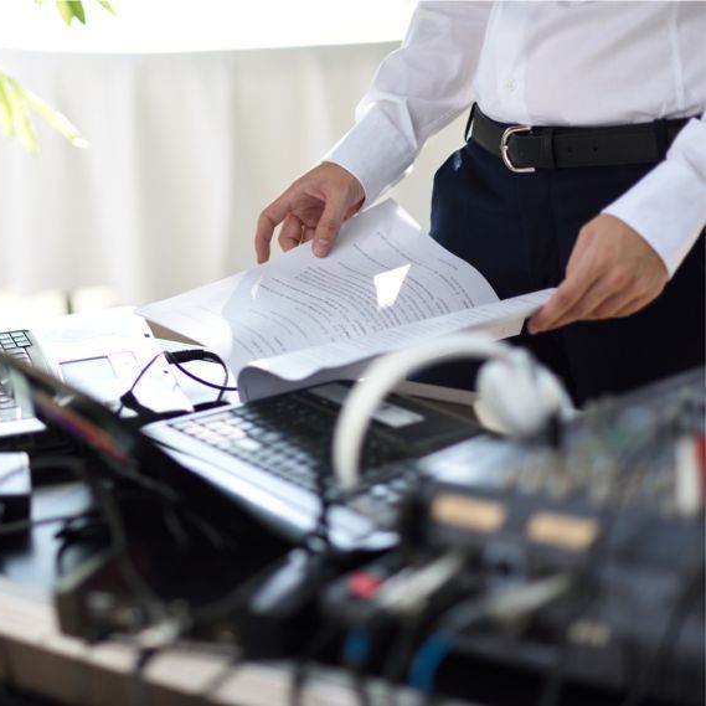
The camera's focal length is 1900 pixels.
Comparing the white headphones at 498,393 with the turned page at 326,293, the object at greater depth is the turned page.
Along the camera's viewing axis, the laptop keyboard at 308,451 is 5.0 ft out.
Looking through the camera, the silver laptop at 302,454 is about 4.9 ft away.
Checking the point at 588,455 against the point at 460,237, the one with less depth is the point at 588,455.
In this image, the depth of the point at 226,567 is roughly 4.4 ft.
